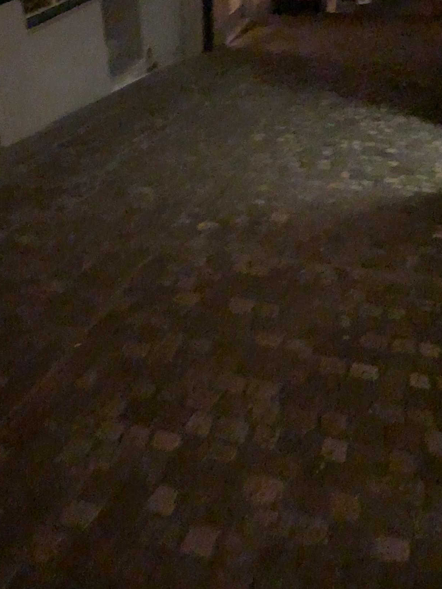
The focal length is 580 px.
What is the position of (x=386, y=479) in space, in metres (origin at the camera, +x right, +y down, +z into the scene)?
(0.44, 0.50, 1.56)

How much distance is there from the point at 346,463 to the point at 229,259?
4.07ft

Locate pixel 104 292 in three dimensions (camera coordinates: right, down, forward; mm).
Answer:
(-479, -9, 2358)

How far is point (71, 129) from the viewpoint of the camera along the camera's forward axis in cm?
425

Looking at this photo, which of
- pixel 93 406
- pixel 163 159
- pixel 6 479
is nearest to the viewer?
pixel 6 479

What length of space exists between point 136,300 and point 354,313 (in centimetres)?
87

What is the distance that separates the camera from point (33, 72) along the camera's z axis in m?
3.93

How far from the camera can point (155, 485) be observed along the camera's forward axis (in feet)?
5.00

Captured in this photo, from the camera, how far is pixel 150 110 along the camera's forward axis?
4782mm

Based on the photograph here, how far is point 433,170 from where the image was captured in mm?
3841

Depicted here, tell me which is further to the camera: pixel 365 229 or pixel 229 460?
pixel 365 229

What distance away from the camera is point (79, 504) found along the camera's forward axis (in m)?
1.46

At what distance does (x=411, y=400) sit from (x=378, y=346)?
0.30 meters

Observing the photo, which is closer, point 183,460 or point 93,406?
point 183,460

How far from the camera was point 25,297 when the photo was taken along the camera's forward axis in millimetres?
2277

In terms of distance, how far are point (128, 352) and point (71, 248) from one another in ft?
2.77

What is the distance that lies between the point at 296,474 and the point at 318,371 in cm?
48

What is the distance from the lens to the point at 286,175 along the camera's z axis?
3629mm

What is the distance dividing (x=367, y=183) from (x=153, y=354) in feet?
7.00

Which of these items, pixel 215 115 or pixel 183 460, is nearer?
pixel 183 460

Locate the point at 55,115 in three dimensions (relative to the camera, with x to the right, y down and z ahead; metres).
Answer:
(-1.23, -1.33, 4.26)

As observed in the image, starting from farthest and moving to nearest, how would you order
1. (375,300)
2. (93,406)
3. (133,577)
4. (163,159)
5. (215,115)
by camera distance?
(215,115), (163,159), (375,300), (93,406), (133,577)

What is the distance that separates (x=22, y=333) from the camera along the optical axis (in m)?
2.08
